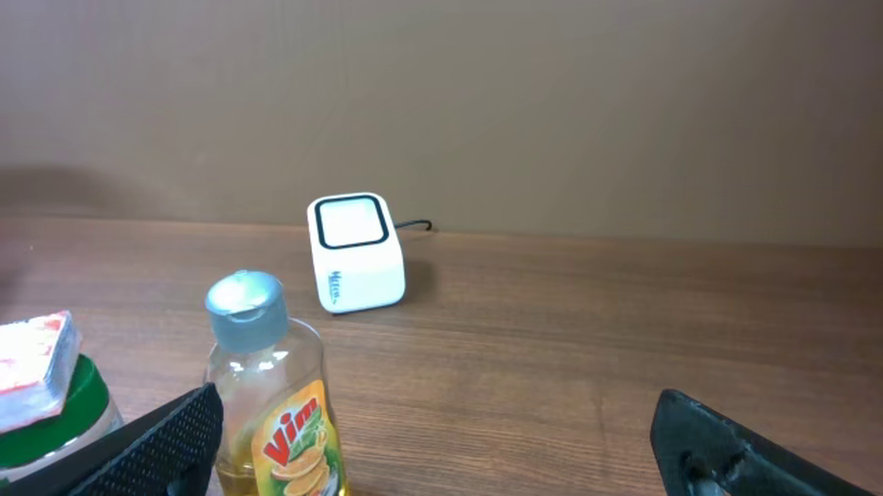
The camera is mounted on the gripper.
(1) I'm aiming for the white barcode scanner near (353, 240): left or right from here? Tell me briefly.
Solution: It's left for the white barcode scanner near (353, 240).
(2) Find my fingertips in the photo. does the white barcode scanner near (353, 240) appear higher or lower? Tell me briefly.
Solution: The white barcode scanner near (353, 240) is higher in the photo.
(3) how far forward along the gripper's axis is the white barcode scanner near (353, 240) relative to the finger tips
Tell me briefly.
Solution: Close to 13.9 inches.
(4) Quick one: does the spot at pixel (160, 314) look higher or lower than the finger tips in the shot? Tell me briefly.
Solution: In the shot, the spot at pixel (160, 314) appears higher than the finger tips.
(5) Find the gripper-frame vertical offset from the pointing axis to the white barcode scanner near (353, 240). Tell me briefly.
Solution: Go 4.5 inches down.
